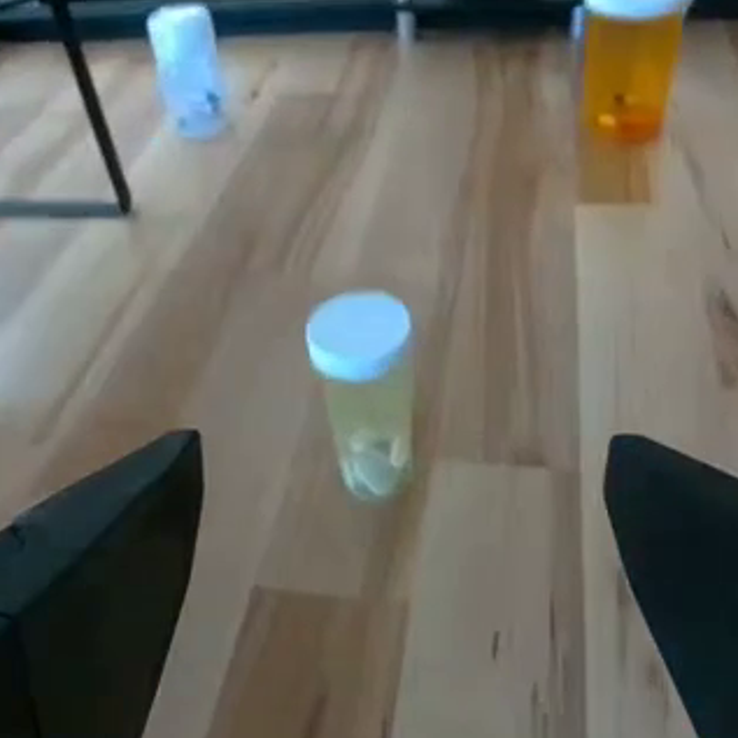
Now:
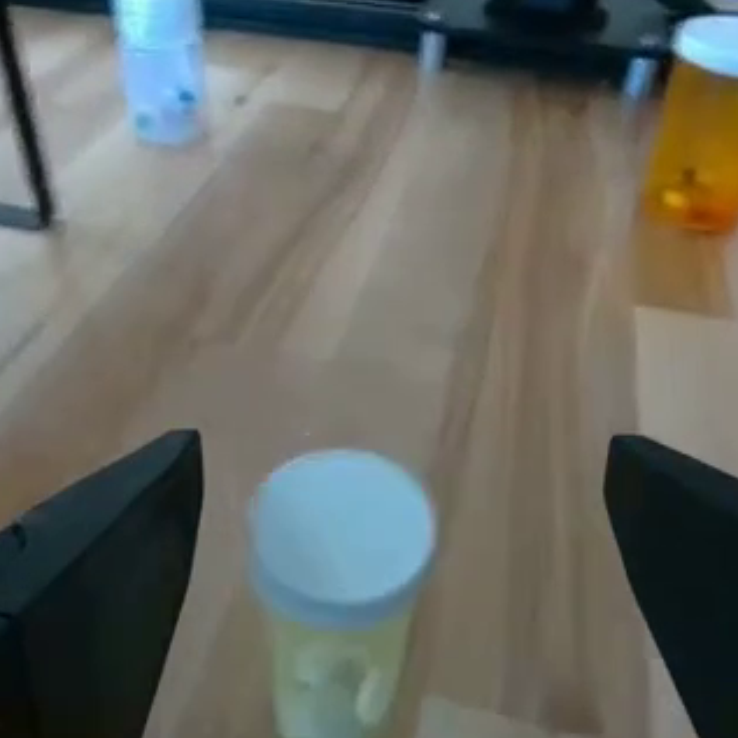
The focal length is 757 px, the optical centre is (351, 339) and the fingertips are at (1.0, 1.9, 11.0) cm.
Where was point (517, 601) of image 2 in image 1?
[491, 403]
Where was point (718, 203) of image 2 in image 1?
[641, 118]
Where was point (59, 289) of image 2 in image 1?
[145, 259]
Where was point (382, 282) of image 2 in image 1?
[383, 217]
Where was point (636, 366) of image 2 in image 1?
[576, 248]
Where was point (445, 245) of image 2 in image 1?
[429, 182]
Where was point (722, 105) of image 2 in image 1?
[629, 43]
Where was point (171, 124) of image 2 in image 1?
[204, 122]
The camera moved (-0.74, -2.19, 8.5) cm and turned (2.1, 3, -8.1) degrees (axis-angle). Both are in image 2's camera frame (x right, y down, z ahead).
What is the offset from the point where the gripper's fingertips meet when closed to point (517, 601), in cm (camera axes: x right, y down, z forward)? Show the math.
Same point in image 1: (491, 403)
Lens distortion: small
Corrected for the turn = (491, 403) rotated by (-2.1, -3, 8.1) degrees = (439, 447)
Shift in y = 447 - 601 = -154 px
Pixels from centre = 447 - 339 = 108 px
Depth = (focal length * move down - pixels from centre * move ahead) / shift = (757 * (-2.19) - 108 * 8.5) / (-154) = (-1657.83 - 918) / (-154) = -2575.83 / (-154) = 16.7 cm
Right of the camera = (x - centre x) * depth / focal length = (517 - 351) * 16.7 / 757 = 3.7 cm
Down from the camera = (y - centre y) * depth / focal length = (601 - 339) * 16.7 / 757 = 5.8 cm
From the fingertips = (right, down, depth) - fingertips = (3.7, 5.8, 16.7) - (1.0, 1.9, 11.0) = (2.7, 3.9, 5.7) cm
Between the fingers? no
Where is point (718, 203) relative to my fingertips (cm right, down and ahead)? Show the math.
Same point in image 1: (641, 118)
Lens distortion: small
Corrected for the turn = (641, 118) rotated by (-2.1, -3, 8.1) degrees = (619, 191)
Shift in x = 619 - 718 = -99 px
Pixels from centre = 619 - 351 = 268 px
Depth = (focal length * move right - pixels from centre * move ahead) / shift = (757 * (-0.74) - 268 * 8.5) / (-99) = (-560.18 - 2278) / (-99) = -2838.18 / (-99) = 28.7 cm
Right of the camera = (x - centre x) * depth / focal length = (718 - 351) * 28.7 / 757 = 13.9 cm
Down from the camera = (y - centre y) * depth / focal length = (203 - 339) * 28.7 / 757 = -5.2 cm
From the fingertips = (right, down, depth) - fingertips = (13.9, -5.2, 28.7) - (1.0, 1.9, 11.0) = (12.9, -7.1, 17.7) cm
Between the fingers? no
